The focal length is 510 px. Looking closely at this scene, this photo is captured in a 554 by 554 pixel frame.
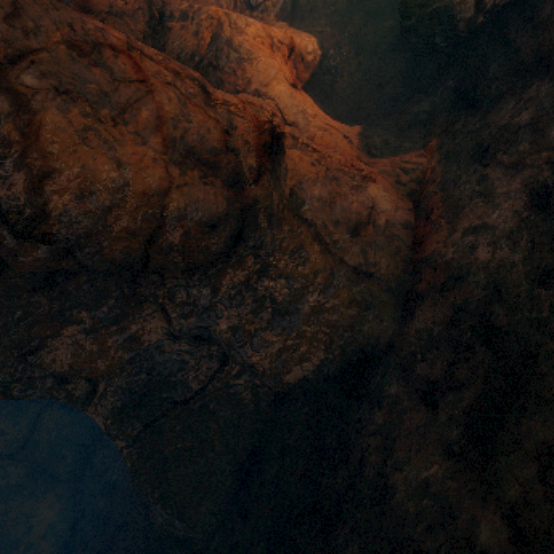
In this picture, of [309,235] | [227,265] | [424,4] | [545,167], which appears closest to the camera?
[545,167]

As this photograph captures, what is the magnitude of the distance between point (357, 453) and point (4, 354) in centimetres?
343

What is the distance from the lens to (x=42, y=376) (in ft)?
17.3

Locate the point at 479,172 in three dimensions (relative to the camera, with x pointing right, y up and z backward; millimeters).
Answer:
(1637, 844, -3904)

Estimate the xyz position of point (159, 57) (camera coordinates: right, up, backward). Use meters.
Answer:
(-0.88, 1.70, -3.94)

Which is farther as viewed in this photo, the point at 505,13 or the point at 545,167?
the point at 505,13

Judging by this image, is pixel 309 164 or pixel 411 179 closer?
pixel 309 164

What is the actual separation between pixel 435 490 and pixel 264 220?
89.4 inches

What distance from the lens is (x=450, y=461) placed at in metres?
3.07

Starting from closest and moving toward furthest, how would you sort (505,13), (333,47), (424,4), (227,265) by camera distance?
(227,265), (505,13), (424,4), (333,47)

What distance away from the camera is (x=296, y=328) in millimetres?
4333

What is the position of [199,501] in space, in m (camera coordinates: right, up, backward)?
(-0.68, -2.08, -5.22)

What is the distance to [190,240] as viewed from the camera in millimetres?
3912

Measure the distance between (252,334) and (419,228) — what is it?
1688 mm

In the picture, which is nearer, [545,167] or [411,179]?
[545,167]

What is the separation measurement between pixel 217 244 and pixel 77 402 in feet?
8.58

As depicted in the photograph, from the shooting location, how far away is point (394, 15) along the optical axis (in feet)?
21.2

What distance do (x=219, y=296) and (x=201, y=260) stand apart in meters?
0.51

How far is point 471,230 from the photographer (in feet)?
12.1

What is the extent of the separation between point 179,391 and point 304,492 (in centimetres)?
196

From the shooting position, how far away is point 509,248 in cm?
332

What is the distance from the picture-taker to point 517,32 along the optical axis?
4426 mm

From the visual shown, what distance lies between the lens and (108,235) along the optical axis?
147 inches
